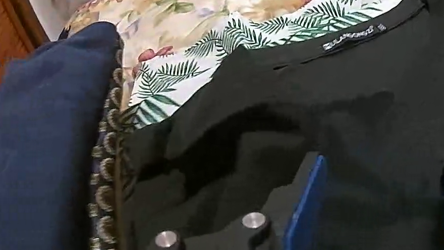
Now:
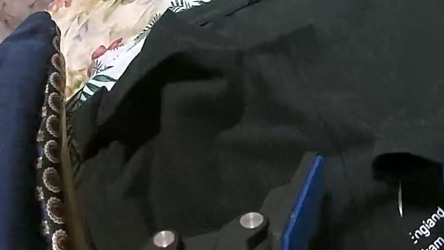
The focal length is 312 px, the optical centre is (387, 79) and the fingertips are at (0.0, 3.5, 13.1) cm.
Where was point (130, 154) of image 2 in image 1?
[195, 190]
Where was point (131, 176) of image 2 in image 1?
[195, 211]
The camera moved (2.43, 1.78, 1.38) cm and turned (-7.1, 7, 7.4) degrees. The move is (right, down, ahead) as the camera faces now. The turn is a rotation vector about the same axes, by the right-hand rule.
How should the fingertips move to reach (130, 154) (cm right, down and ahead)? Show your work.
Same point in image 1: (195, 190)
Lens distortion: too large to triangulate
Estimated depth ≈ 13.1 cm
Right of the camera ≈ -14.9 cm
Down from the camera ≈ 4.4 cm
Offset = (right, down, depth) − fingertips = (-14.9, 4.4, 13.1) − (0.0, 3.5, 13.1) = (-14.9, 0.9, 0.0) cm
Is that point where the fingertips would close? no
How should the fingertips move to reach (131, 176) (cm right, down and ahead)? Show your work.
Same point in image 1: (195, 211)
Lens distortion: too large to triangulate
Estimated depth ≈ 12.6 cm
Right of the camera ≈ -14.6 cm
Down from the camera ≈ 5.5 cm
Offset = (right, down, depth) − fingertips = (-14.6, 5.5, 12.6) − (0.0, 3.5, 13.1) = (-14.6, 2.0, -0.5) cm
Is that point where the fingertips would close? no
